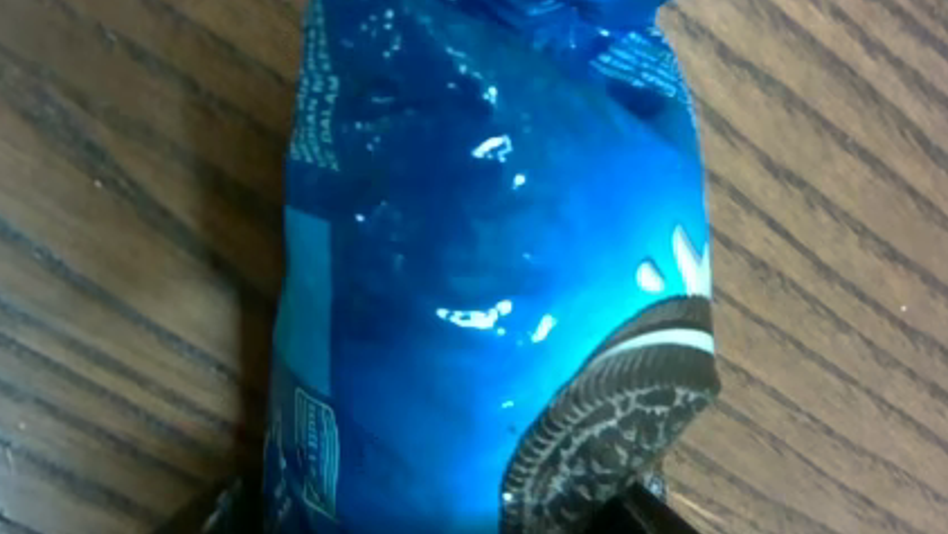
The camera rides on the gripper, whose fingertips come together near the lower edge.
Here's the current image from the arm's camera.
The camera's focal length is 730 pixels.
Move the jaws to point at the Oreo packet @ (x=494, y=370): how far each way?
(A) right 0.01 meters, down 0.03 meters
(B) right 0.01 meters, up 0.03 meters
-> (B)
